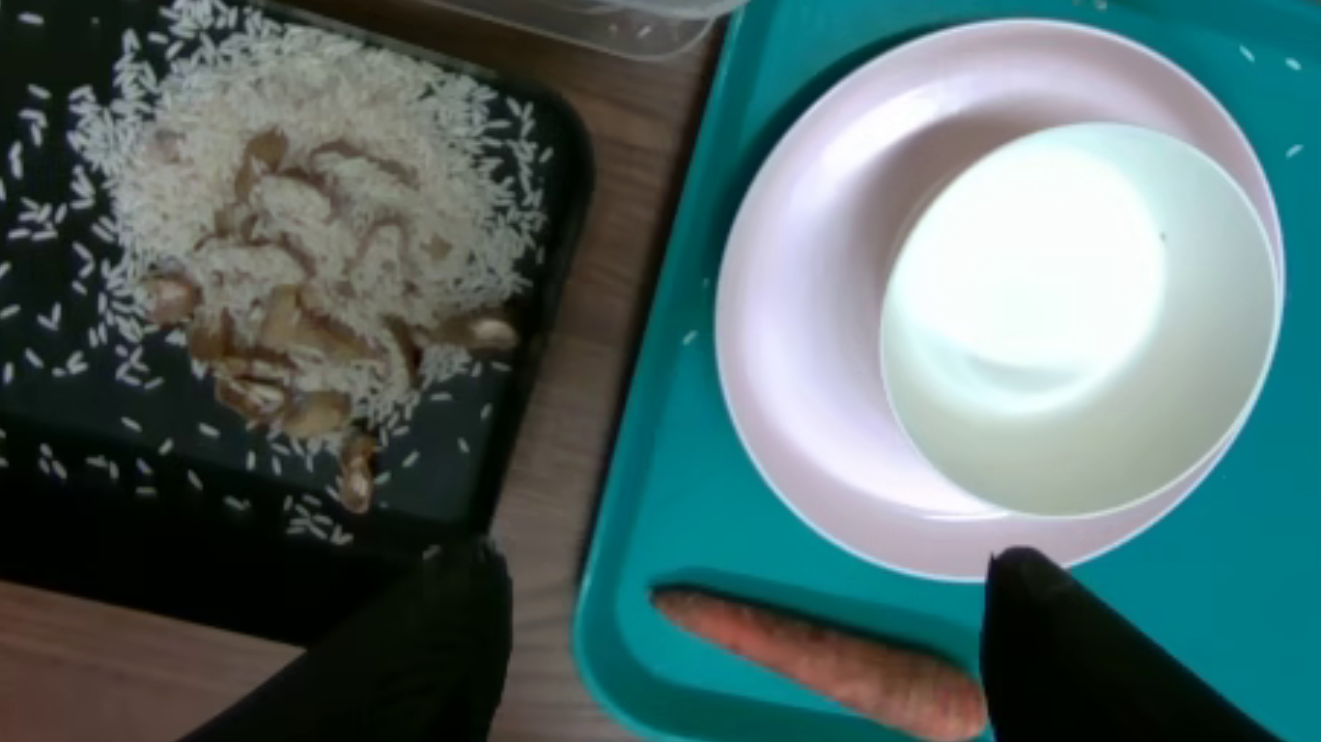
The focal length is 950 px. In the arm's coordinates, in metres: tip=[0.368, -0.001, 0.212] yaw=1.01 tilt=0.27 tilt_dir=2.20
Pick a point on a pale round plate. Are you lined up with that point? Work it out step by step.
Pale round plate: at (995, 79)
Spot straight below the gripper: (680, 227)
Offset right in the image ≈ 0.098 m
Offset up in the image ≈ 0.046 m
Image right, in the arm's axes = (cos(yaw), sin(yaw)) = (cos(1.01), sin(1.01)) = (0.532, 0.847)
Image up, in the arm's axes = (-sin(yaw), cos(yaw)) = (-0.847, 0.532)
Move = offset right × image right + offset up × image up = 0.098 × (0.532, 0.847) + 0.046 × (-0.847, 0.532) = (0.013, 0.107) m
Goal = tip + move = (0.368, -0.001) + (0.013, 0.107) = (0.381, 0.106) m
Distance to move = √(0.013² + 0.107²) = 0.108 m
Lined up (within 0.02 m)? 0.108 ≥ 0.02, so no
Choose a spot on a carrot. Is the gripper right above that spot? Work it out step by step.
Carrot: at (893, 682)
Spot straight below the gripper: (680, 227)
Offset right in the image ≈ 0.073 m
Offset up in the image ≈ -0.160 m
Image right, in the arm's axes = (cos(yaw), sin(yaw)) = (cos(1.01), sin(1.01)) = (0.532, 0.847)
Image up, in the arm's axes = (-sin(yaw), cos(yaw)) = (-0.847, 0.532)
Move = offset right × image right + offset up × image up = 0.073 × (0.532, 0.847) + (-0.160) × (-0.847, 0.532) = (0.174, -0.023) m
Goal = tip + move = (0.368, -0.001) + (0.174, -0.023) = (0.542, -0.024) m
Distance to move = √(0.174² + (-0.023)²) = 0.176 m
Lined up (within 0.02 m)? 0.176 ≥ 0.02, so no
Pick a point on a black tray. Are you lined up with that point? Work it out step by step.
Black tray: at (178, 555)
Spot straight below the gripper: (680, 227)
Offset right in the image ≈ -0.168 m
Offset up in the image ≈ -0.112 m
Image right, in the arm's axes = (cos(yaw), sin(yaw)) = (cos(1.01), sin(1.01)) = (0.532, 0.847)
Image up, in the arm's axes = (-sin(yaw), cos(yaw)) = (-0.847, 0.532)
Move = offset right × image right + offset up × image up = -0.168 × (0.532, 0.847) + (-0.112) × (-0.847, 0.532) = (0.005, -0.202) m
Goal = tip + move = (0.368, -0.001) + (0.005, -0.202) = (0.373, -0.203) m
Distance to move = √(0.005² + (-0.202)²) = 0.202 m
Lined up (within 0.02 m)? 0.202 ≥ 0.02, so no
